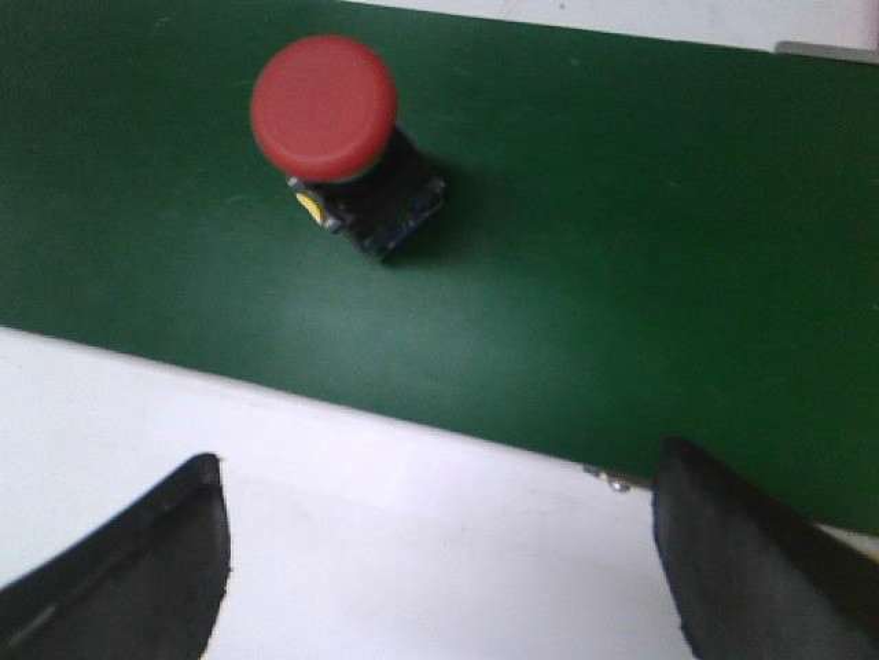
the red button at pixel (324, 95) real width - 1.4 inches
the red button at pixel (324, 95) observed depth - 6.3 inches
